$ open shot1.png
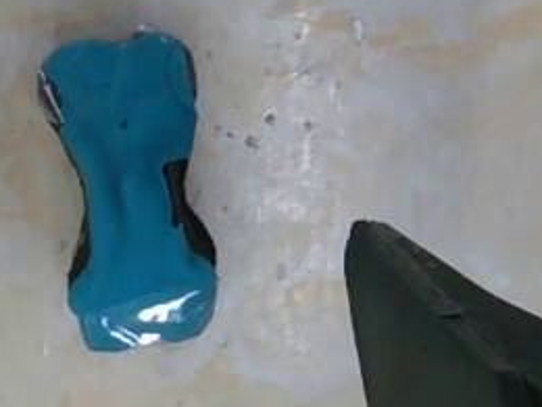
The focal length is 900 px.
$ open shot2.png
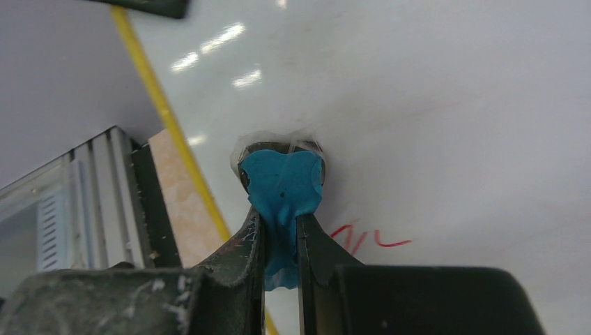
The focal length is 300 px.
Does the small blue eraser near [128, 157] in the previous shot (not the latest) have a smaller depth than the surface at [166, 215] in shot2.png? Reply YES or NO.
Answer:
YES.
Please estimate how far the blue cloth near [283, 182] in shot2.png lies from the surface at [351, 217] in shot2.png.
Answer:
About 5.4 centimeters.
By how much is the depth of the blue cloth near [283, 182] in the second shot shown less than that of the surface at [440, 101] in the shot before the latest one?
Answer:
12.3 centimeters.
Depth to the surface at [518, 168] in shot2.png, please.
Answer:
About 13.9 centimeters.
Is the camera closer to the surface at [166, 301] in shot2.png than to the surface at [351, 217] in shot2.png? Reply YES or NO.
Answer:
YES.
